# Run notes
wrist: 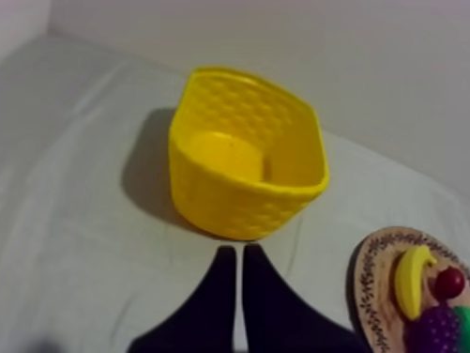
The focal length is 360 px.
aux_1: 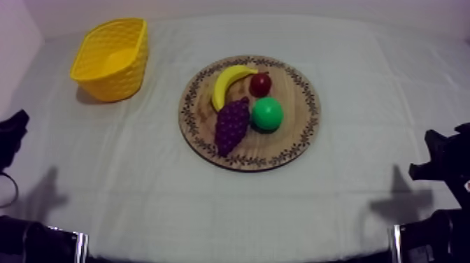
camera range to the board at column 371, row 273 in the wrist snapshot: 475 millimeters
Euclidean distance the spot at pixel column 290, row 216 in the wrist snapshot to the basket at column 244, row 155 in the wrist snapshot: 186 millimeters
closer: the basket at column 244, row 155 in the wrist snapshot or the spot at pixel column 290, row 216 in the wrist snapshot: The spot at pixel column 290, row 216 in the wrist snapshot
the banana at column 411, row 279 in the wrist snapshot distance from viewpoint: 452 millimeters
